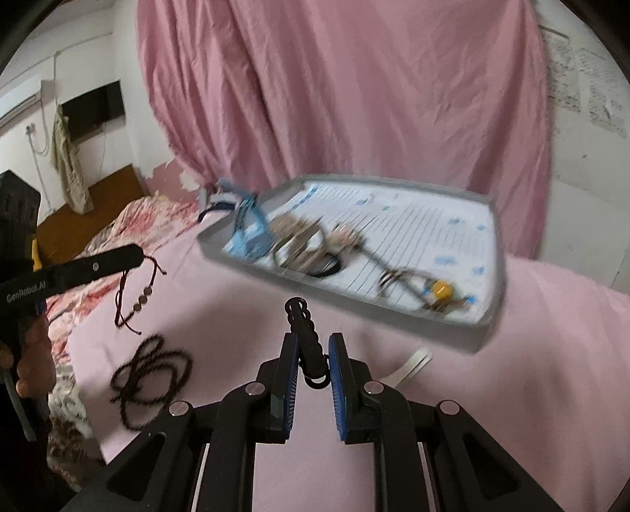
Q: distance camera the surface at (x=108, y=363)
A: 18.8 centimeters
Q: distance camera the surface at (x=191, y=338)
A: 20.8 centimeters
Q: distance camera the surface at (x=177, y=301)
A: 26.0 centimeters
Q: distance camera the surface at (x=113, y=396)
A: 15.3 centimeters
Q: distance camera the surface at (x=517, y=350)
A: 13.5 centimeters
